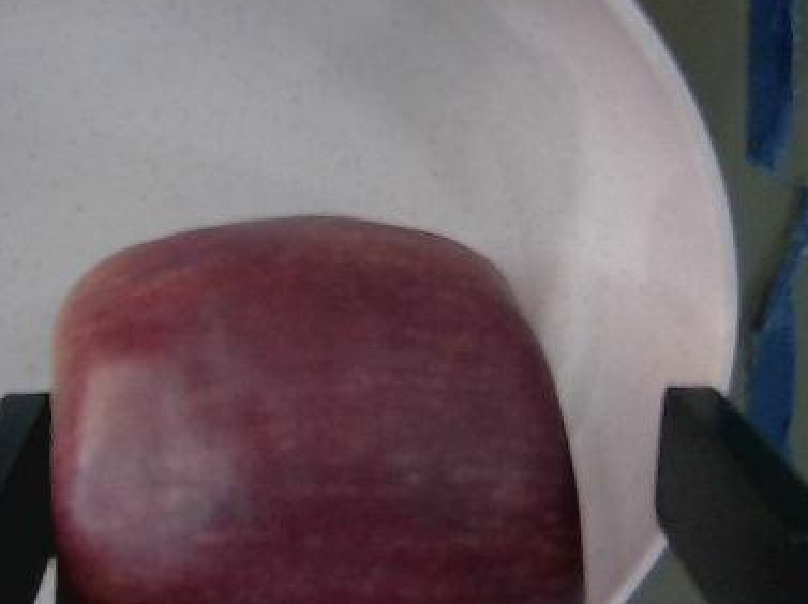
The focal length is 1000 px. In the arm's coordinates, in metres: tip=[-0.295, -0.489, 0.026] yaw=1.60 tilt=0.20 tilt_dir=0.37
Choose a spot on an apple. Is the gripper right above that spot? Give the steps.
Apple: pixel (316, 480)
Where the gripper would land: (355, 415)
Gap right in the image ≈ -0.009 m
Gap up in the image ≈ 0.020 m, after correcting for the viewing angle (in raw pixels, the point is below the landing spot)
Image right, in the arm's axes = (cos(yaw), sin(yaw)) = (cos(1.60), sin(1.60)) = (-0.029, 1.000)
Image up, in the arm's axes = (-sin(yaw), cos(yaw)) = (-1.000, -0.029)
Move = gap right × image right + gap up × image up = -0.009 × (-0.029, 1.000) + 0.020 × (-1.000, -0.029) = (-0.020, -0.010) m
New position = tip + move = (-0.295, -0.489) + (-0.020, -0.010) = (-0.315, -0.499) m
Distance to move = √((-0.020)² + (-0.010)²) = 0.022 m
Lined up (within 0.02 m)? 0.022 ≥ 0.02, so no
